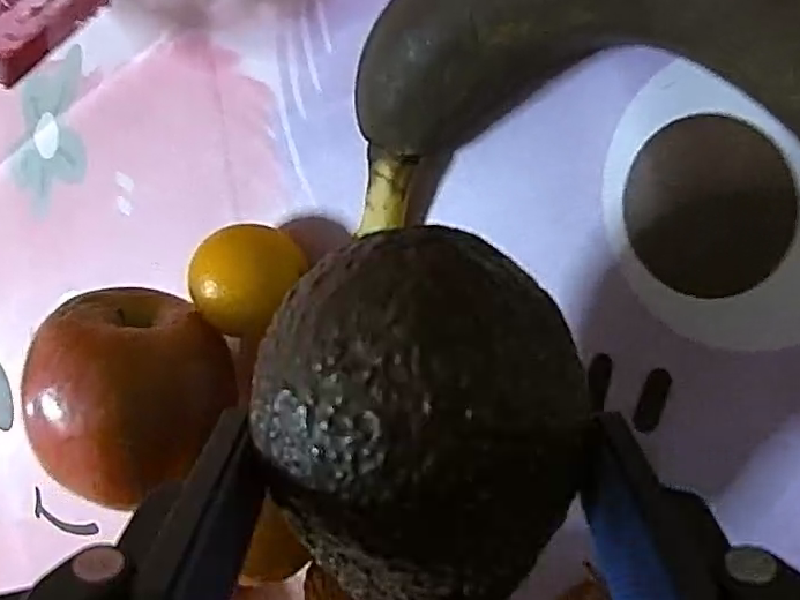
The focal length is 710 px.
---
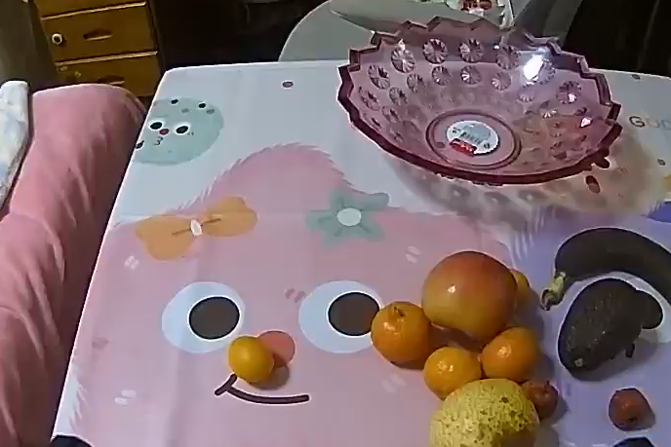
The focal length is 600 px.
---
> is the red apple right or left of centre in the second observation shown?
Right.
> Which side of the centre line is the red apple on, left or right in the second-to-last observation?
Left.
